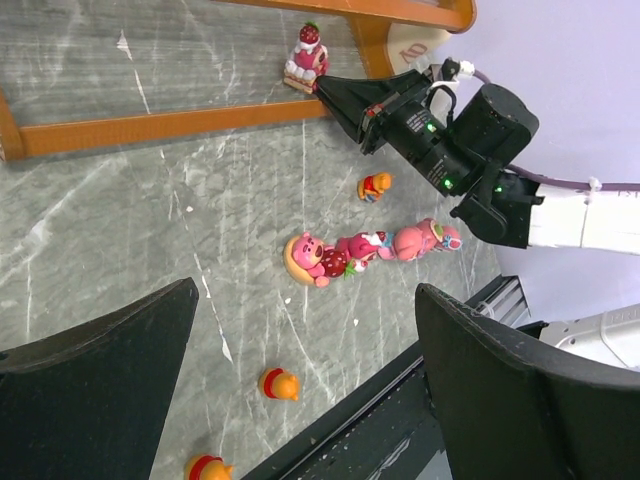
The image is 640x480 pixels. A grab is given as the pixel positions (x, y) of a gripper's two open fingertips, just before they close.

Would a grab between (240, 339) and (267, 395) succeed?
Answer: No

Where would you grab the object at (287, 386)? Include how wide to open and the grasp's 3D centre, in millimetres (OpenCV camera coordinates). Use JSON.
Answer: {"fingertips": [[270, 347], [277, 418]], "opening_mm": 69, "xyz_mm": [-44, 137, 382]}

